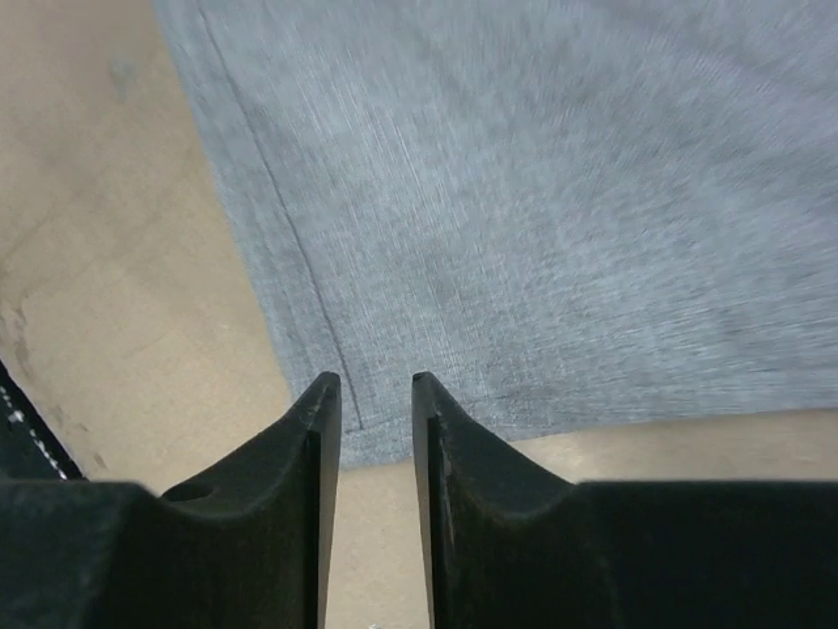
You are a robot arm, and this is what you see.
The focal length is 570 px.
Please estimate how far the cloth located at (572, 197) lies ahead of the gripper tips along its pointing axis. 5.2 cm
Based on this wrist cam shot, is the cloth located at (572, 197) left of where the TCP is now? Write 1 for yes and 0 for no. 0
